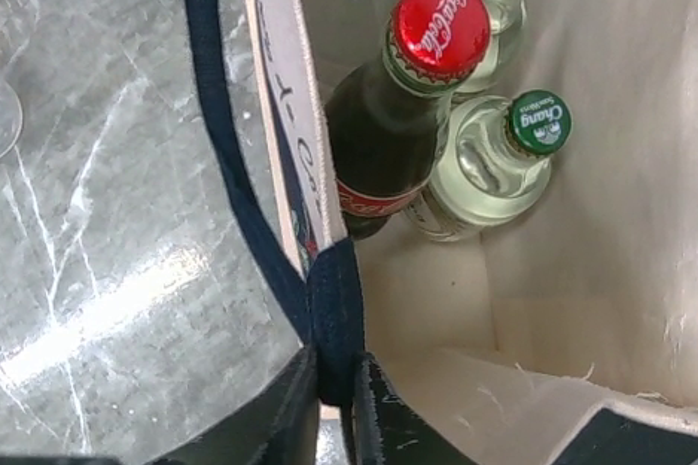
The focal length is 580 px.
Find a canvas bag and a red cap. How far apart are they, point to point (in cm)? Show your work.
Canvas bag: at (663, 295), depth ≈ 22.2 cm
Red cap: at (441, 20), depth ≈ 15.4 cm
Gap across the image ≈ 12.0 cm
Depth gap = 22.2 - 15.4 = 6.8 cm
Straight-line distance = √(gap across the image² + depth gap²) = √(12.0² + 6.8²) = 13.8 cm
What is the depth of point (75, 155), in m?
0.38
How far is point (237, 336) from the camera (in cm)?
38.5
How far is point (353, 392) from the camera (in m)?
0.14
